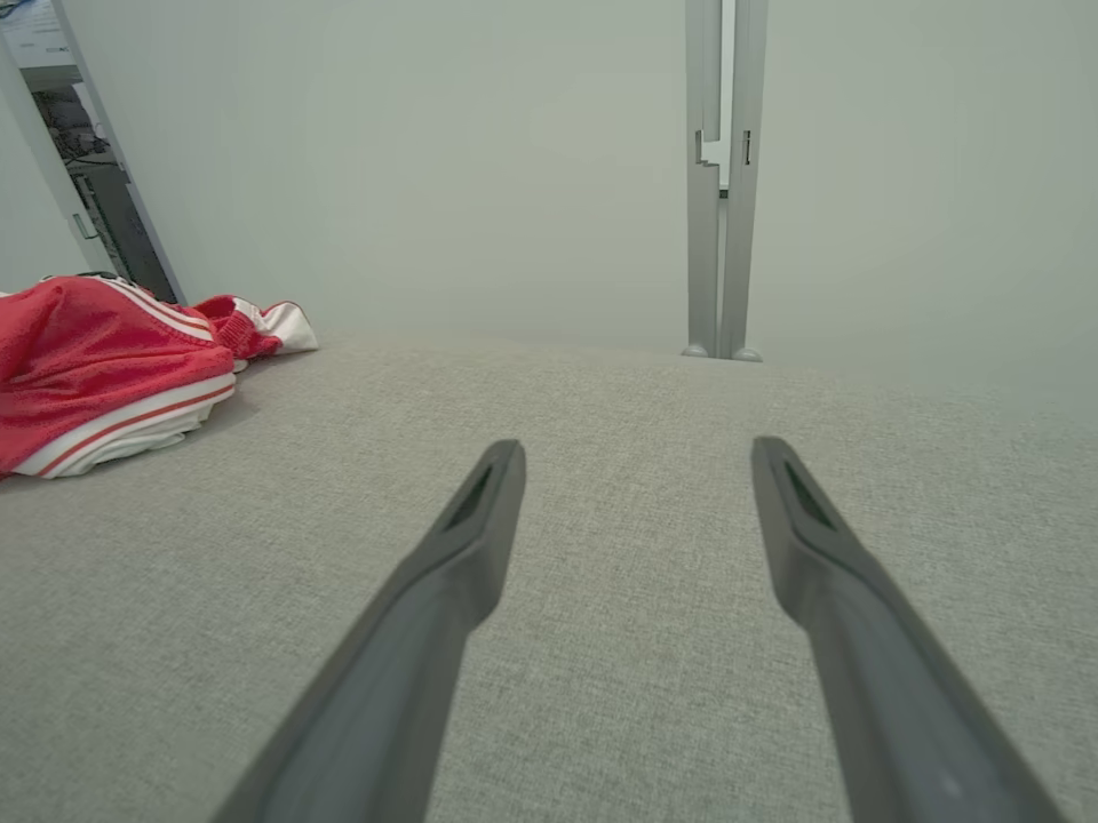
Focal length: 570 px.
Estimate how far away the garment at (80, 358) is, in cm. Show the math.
Actual size ≈ 11.6 cm
Edge pixels: (58, 276), (108, 461)
Size in pixels = √((108 - 58)² + (461 - 276)²) = 192 px
Distance = focal length · actual size / size in pixels = 570 · 11.6 / 192 = 34.4 cm
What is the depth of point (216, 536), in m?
0.29
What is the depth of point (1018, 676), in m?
0.20
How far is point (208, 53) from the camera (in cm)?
78.9
